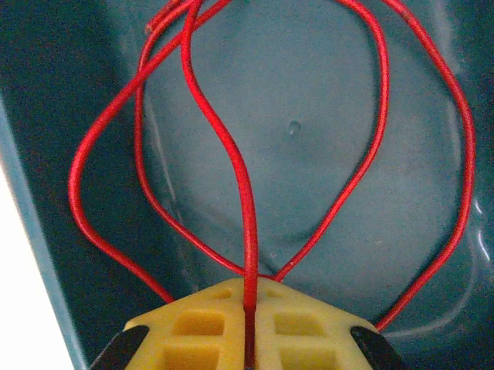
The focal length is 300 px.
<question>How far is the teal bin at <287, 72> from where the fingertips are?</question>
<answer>The teal bin at <287, 72> is 9.2cm away.</answer>
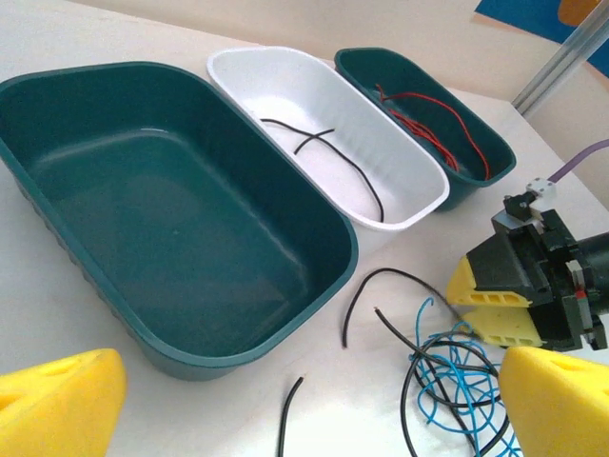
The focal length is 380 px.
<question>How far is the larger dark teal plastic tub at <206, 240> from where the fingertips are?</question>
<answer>The larger dark teal plastic tub at <206, 240> is 21.8cm away.</answer>
